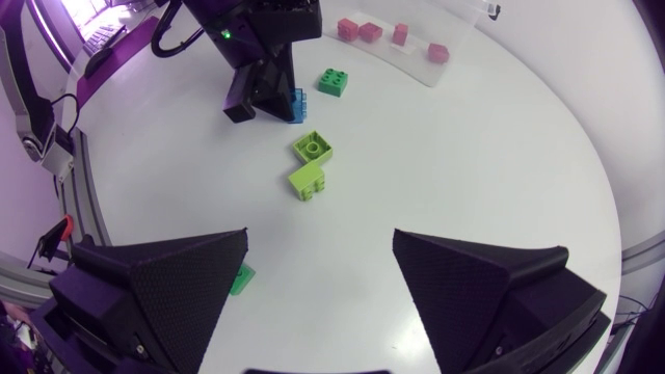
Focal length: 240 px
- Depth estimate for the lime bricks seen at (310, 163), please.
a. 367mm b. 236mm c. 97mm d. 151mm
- b
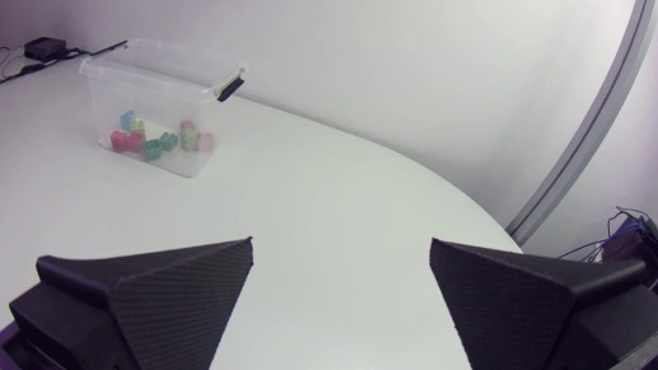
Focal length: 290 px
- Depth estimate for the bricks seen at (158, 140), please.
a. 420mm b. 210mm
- a
